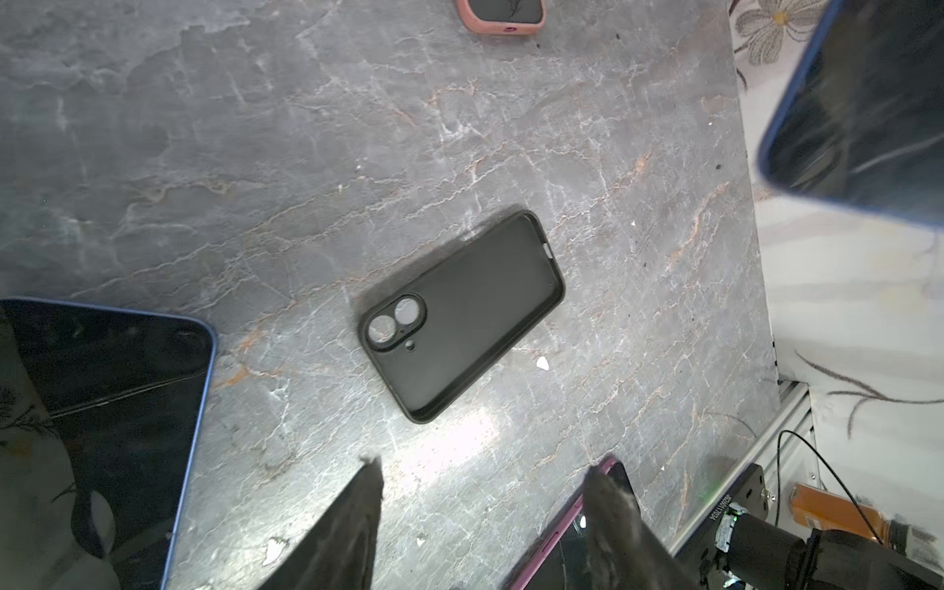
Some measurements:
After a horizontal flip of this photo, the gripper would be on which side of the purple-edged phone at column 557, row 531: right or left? right
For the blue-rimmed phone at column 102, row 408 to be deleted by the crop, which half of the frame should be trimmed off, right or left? left
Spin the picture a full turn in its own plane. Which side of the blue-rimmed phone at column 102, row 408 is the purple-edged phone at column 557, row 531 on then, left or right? right
